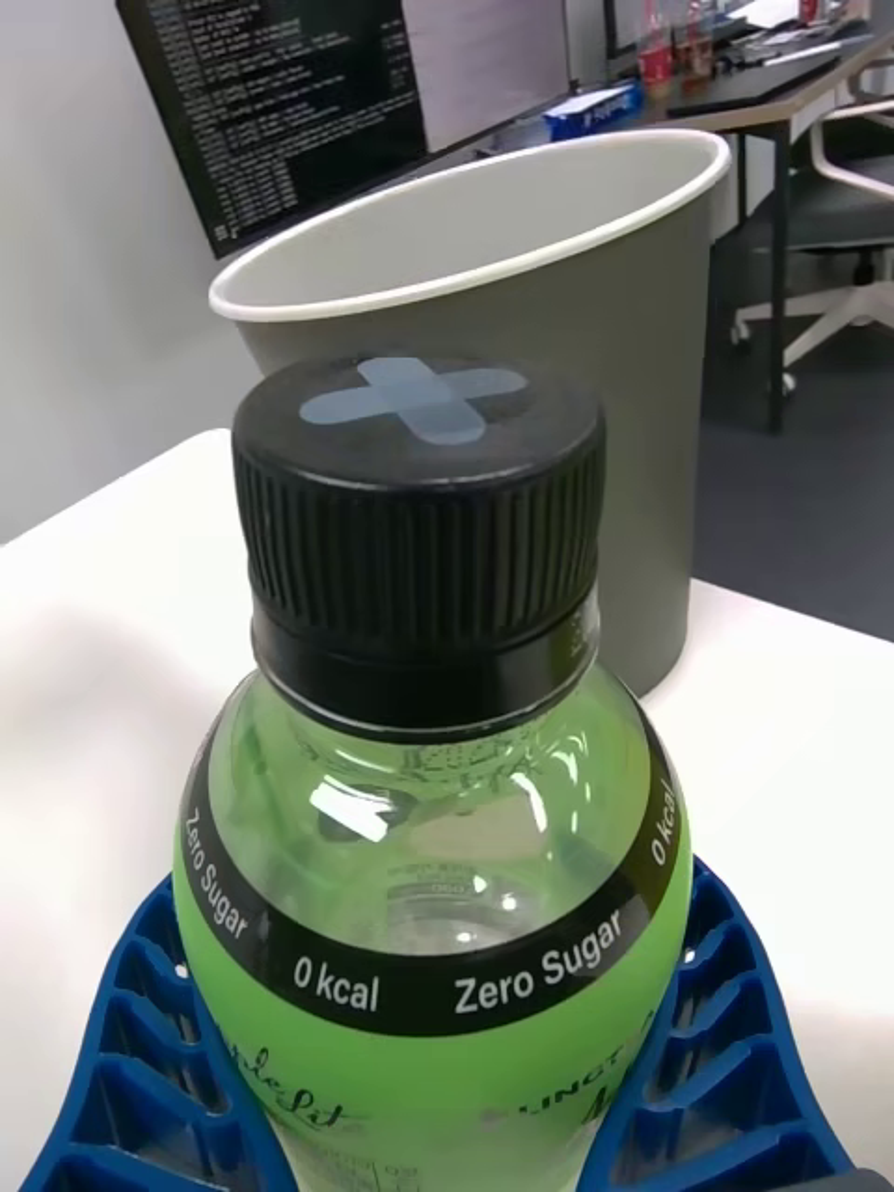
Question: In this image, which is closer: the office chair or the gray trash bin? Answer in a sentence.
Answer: The gray trash bin is closer to the camera.

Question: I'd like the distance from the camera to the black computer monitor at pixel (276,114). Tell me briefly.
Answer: 56.4 inches or so.

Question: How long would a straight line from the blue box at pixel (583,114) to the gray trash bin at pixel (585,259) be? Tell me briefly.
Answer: Somewhere around 69.5 inches.

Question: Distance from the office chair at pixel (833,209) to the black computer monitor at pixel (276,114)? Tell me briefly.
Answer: Just about 48.2 inches.

